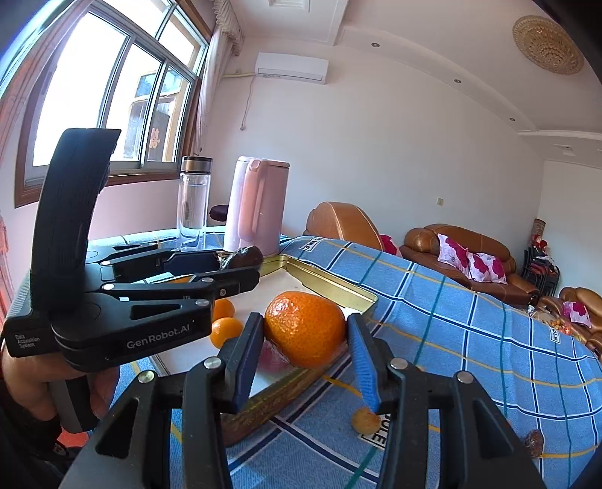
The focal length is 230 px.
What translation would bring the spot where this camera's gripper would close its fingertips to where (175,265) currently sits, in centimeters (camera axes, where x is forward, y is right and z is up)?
(3.0, -10.0, 3.1)

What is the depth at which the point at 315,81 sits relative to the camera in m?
2.016

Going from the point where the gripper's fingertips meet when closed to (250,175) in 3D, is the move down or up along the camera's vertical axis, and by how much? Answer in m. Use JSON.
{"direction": "up", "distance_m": 0.190}

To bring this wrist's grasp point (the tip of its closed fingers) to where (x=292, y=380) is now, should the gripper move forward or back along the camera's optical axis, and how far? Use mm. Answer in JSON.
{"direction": "forward", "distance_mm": 39}

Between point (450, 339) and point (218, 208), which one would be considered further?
point (218, 208)

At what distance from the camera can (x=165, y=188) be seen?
1597 millimetres

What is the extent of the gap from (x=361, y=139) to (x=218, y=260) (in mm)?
2610

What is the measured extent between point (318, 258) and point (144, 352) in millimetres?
445

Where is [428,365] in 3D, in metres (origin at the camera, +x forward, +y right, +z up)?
(0.255, 0.168, -0.144)

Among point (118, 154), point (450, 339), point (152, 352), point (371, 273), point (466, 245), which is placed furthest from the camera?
point (466, 245)

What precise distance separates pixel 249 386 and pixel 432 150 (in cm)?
310.1

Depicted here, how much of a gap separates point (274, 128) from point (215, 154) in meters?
0.742

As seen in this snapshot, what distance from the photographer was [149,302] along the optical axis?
9.1cm

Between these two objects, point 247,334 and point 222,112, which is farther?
point 222,112

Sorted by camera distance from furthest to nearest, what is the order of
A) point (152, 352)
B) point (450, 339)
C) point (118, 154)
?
1. point (118, 154)
2. point (450, 339)
3. point (152, 352)

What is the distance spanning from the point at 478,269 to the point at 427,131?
176.0 centimetres

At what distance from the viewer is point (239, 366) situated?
0.250ft

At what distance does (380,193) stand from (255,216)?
237.8 cm

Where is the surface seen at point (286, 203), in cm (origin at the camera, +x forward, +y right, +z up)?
(252.8, -19.2, 62.3)

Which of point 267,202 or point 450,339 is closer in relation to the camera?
point 450,339

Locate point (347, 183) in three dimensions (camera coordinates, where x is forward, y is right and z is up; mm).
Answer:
(2465, 494, 849)

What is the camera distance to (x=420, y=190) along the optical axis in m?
2.485

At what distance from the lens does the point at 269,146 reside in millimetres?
2314

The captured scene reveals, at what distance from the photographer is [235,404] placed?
62 millimetres

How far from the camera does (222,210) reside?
2025 millimetres

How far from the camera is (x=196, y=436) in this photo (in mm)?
43

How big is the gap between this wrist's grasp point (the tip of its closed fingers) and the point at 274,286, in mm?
262
